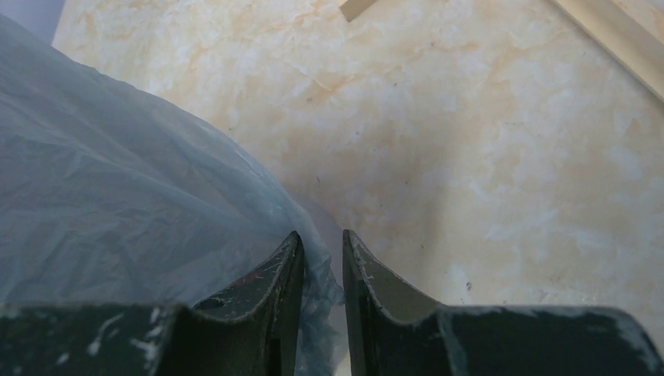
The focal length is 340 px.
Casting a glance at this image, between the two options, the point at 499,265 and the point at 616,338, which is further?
the point at 499,265

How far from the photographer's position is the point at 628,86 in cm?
23.3

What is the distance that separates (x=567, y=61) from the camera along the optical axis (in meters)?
0.251

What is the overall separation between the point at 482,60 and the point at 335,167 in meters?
0.153

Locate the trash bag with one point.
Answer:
(117,204)

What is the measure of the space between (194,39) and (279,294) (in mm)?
437

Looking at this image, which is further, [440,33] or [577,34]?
[440,33]

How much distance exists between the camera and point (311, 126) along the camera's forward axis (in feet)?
1.099

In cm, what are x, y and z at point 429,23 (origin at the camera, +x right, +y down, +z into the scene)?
(8.7, -14.9, 30.2)

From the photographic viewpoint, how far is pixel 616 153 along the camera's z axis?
22.9cm

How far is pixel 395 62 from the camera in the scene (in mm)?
310

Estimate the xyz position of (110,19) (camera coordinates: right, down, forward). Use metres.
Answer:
(-0.345, -0.266, 0.520)

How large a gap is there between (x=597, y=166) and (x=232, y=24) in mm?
396

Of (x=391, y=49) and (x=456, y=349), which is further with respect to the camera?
(x=391, y=49)

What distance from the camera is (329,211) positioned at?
31.1 centimetres

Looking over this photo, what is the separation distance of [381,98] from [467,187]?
0.111m

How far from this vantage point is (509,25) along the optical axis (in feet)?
0.895

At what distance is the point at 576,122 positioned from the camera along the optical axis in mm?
242
